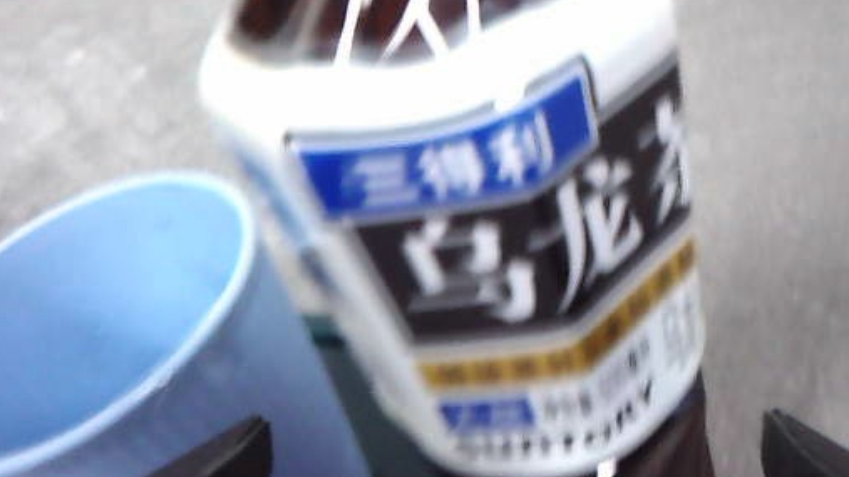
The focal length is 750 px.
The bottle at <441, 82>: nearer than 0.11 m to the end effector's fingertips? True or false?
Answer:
true
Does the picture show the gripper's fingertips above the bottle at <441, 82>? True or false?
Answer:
false
